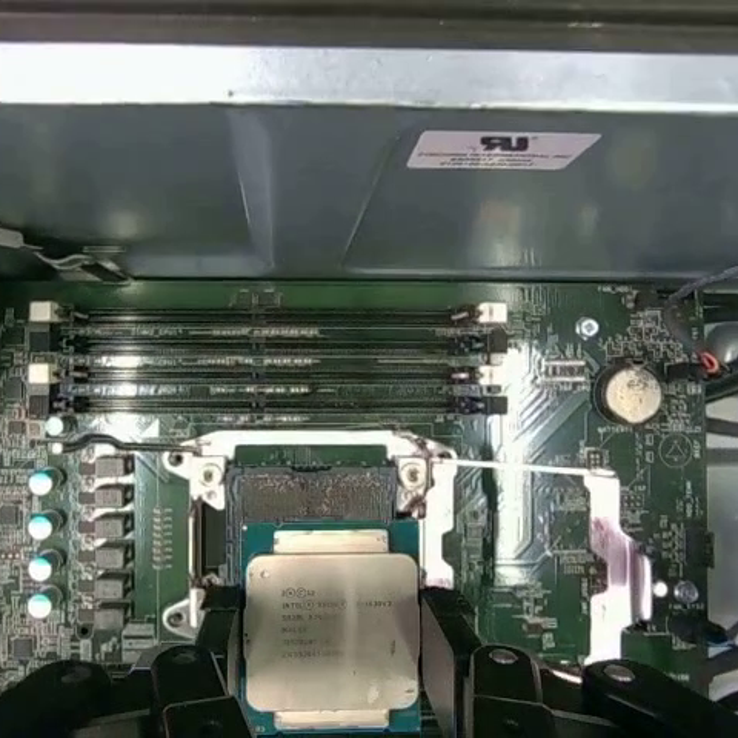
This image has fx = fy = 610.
If you slide a sheet of paper up over the printed photo from its bottom edge, which of the dark socket or the cpu gets hidden first?
[a] the dark socket [b] the cpu
-> [b]
When the coin battery at 631,392 and the dark socket are slid together sideways, which edge of the dark socket makes contact, left or right?
[a] right [b] left
-> [a]
Looking from the camera, on which side of the coin battery at 631,392 would you fail to find the dark socket, left or right?
[a] right [b] left
-> [a]
Reading the picture downward from its upper edge, which comes last, the cpu or the coin battery at 631,392?
[a] the cpu [b] the coin battery
-> [a]
